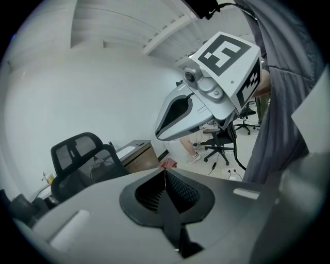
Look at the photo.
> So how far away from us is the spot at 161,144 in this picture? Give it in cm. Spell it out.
One hundred seventy-four centimetres.
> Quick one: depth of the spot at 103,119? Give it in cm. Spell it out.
One hundred two centimetres.
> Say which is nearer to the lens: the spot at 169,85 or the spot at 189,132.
The spot at 189,132.
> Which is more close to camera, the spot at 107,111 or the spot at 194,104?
The spot at 194,104.
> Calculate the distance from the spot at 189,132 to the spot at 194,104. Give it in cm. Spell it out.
Four centimetres.
